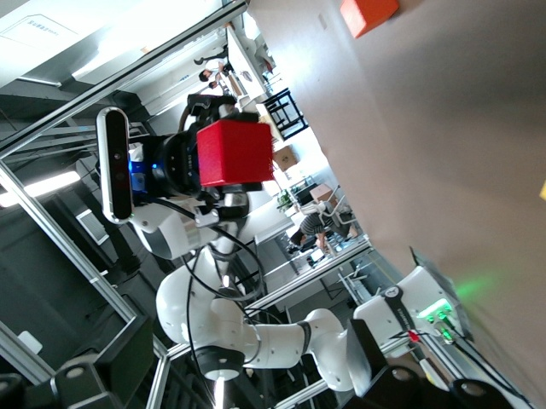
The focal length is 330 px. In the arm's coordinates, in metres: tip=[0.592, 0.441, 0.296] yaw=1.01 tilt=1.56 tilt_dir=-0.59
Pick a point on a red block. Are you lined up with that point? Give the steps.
Red block: at (234, 148)
Going straight down, the gripper lands: right of the image
Error right in the image ≈ -0.095 m
Error up in the image ≈ -0.114 m
Image right, in the arm's axes = (cos(yaw), sin(yaw)) = (cos(1.01), sin(1.01)) = (0.532, 0.847)
Image up, in the arm's axes = (-sin(yaw), cos(yaw)) = (-0.847, 0.532)
Move = error right * image right + error up * image up = -0.095 * (0.532, 0.847) + (-0.114) * (-0.847, 0.532) = (0.046, -0.141) m
Goal = tip + move = (0.592, 0.441) + (0.046, -0.141) = (0.638, 0.300) m
Length of the move = sqrt(0.046^2 + (-0.141)^2) = 0.148 m
Lined up (within 0.02 m)? 0.148 >= 0.02, so no
